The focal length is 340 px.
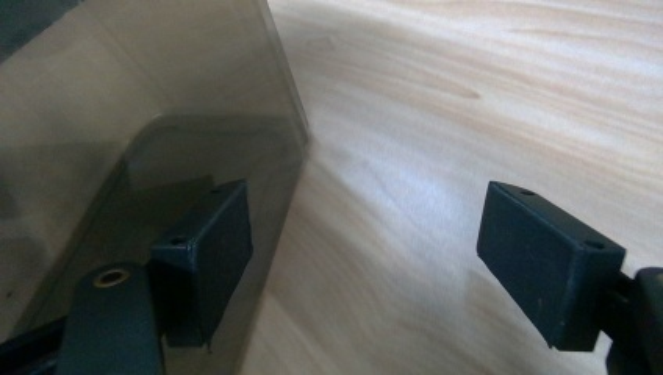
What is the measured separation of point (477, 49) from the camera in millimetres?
175

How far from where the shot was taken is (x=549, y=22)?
0.560 feet

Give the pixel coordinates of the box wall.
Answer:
(118, 117)

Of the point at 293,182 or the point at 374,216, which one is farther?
the point at 293,182

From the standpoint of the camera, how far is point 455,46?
180 millimetres

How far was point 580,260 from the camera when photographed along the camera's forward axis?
0.065 metres

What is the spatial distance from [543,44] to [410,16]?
7.5 centimetres

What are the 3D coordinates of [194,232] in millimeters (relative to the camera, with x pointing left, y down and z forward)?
(29, 9, 72)

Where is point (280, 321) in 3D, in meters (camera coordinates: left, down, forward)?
(0.020, 0.053, 0.134)

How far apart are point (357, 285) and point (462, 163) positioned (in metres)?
0.068

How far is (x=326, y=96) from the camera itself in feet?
0.616

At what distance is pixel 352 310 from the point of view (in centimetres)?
12.8

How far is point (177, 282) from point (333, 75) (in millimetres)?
154

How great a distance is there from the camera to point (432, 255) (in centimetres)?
13.0

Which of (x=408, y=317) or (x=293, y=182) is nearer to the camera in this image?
(x=408, y=317)

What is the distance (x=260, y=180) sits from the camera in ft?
0.560

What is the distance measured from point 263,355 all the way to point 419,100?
0.134 meters

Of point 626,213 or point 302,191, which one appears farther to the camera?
point 302,191
